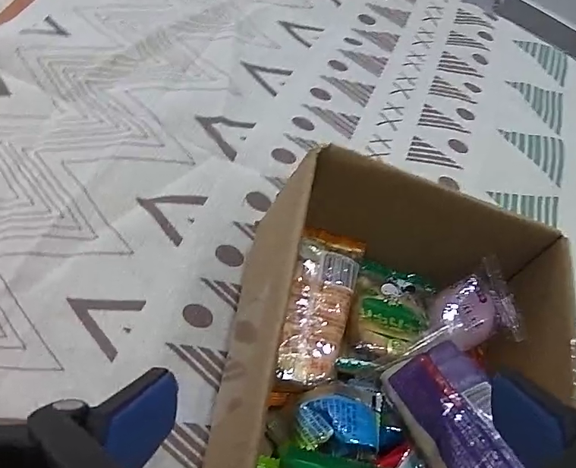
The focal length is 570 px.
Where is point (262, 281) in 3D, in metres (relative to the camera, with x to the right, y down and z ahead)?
(-0.012, 0.022, 0.263)

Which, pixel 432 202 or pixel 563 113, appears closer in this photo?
pixel 432 202

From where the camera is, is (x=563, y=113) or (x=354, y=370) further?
(x=563, y=113)

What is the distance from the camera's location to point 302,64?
18.83 inches

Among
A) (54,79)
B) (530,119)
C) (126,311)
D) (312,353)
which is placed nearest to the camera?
(312,353)

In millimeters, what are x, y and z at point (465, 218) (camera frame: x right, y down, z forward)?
(96, -9, 294)

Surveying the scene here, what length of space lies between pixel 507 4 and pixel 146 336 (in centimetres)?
154.7

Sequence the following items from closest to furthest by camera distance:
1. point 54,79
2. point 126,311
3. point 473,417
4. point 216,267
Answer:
point 473,417 < point 126,311 < point 216,267 < point 54,79

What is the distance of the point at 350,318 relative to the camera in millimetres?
310

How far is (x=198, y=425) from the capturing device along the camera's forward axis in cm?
28.6

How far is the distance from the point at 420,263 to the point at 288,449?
0.14 metres

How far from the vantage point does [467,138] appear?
462 millimetres

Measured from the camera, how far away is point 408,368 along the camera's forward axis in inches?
10.65

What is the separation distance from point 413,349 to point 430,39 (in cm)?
37.5

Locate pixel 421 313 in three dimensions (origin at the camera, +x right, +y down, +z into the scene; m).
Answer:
(0.077, 0.046, 0.317)

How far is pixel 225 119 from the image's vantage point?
413 millimetres

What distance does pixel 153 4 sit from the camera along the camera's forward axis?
48.0cm

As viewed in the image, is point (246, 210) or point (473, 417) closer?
point (473, 417)

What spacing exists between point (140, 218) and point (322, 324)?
13.7cm

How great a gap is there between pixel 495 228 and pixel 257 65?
10.13 inches

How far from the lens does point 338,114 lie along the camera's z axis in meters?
0.45

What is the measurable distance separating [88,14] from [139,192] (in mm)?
212

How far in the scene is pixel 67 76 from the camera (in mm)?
408
